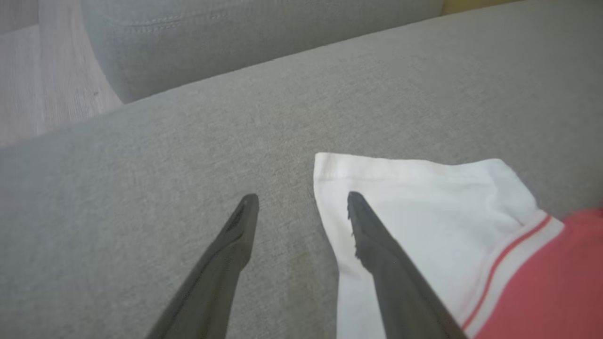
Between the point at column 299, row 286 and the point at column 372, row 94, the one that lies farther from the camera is the point at column 372, row 94.
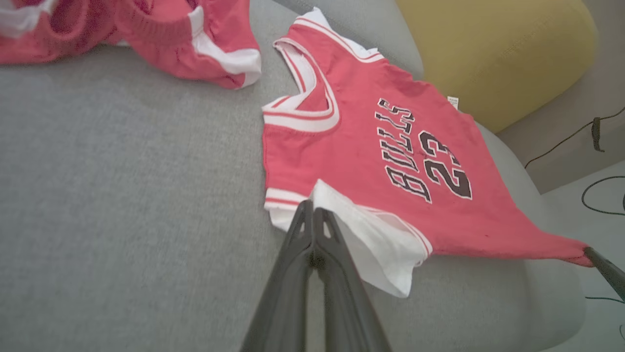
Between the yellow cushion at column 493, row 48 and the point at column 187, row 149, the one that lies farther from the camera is the yellow cushion at column 493, row 48.
